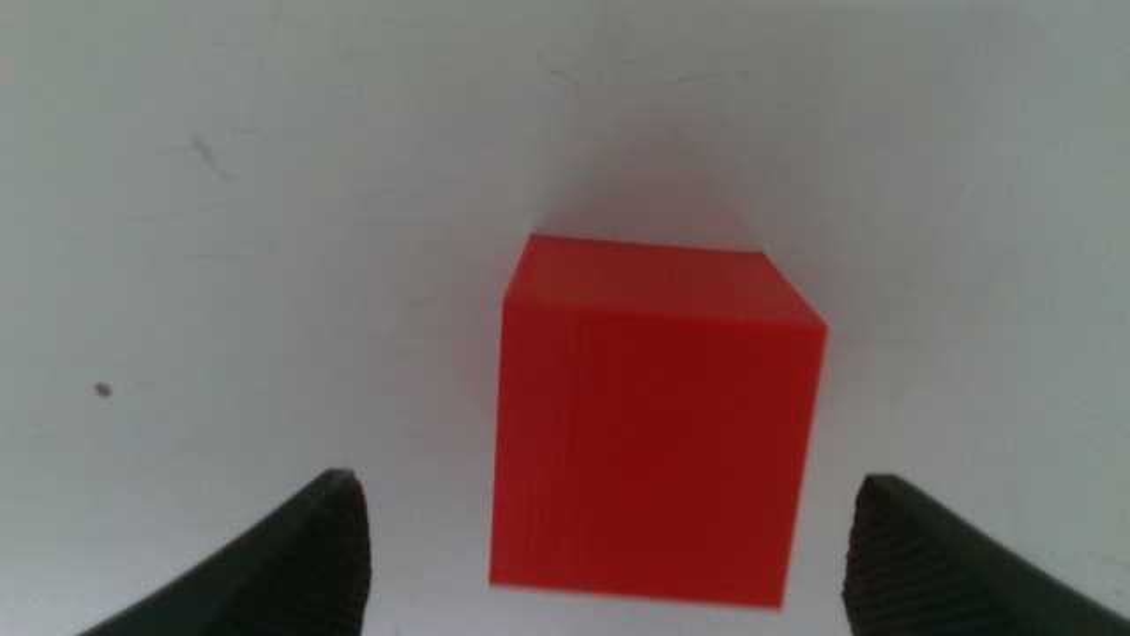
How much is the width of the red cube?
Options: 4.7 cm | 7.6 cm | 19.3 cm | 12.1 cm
4.7 cm
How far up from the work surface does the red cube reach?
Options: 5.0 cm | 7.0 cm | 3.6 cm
5.0 cm
